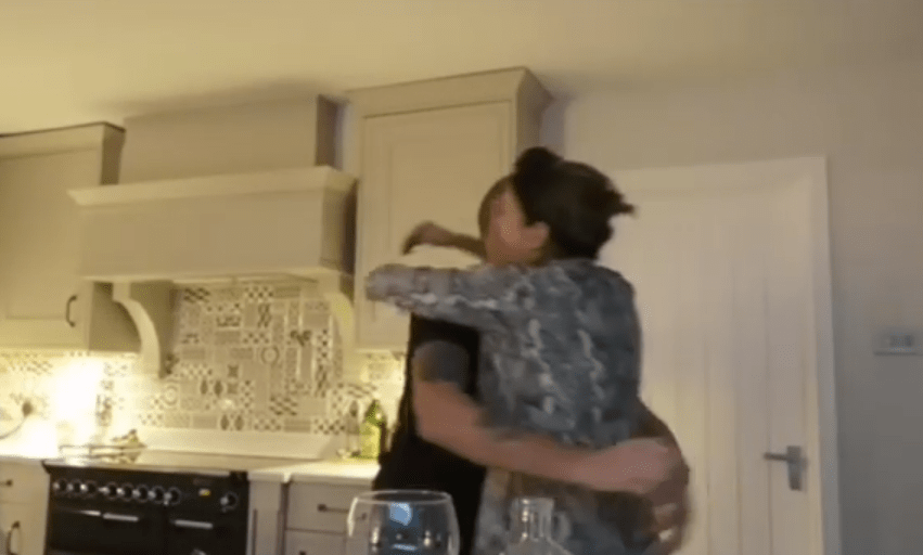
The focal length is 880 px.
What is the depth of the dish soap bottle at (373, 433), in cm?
331.1
